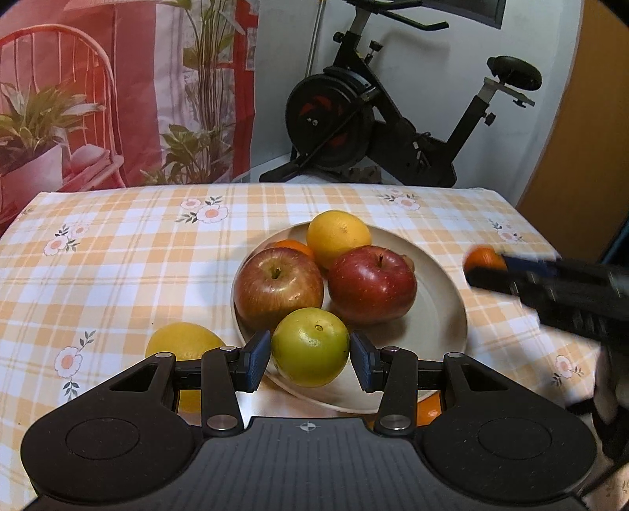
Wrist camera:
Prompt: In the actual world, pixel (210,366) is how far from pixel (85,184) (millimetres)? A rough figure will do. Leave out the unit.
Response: 605

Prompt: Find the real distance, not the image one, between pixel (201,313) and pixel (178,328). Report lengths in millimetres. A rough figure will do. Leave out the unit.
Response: 68

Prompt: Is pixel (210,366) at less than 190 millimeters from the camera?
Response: yes

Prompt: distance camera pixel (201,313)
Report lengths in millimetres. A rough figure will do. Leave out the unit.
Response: 234

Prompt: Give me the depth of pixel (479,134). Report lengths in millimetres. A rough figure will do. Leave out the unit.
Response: 1071

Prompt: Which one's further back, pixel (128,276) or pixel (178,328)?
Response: pixel (128,276)

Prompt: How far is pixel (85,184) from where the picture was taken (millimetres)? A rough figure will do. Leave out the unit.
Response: 464

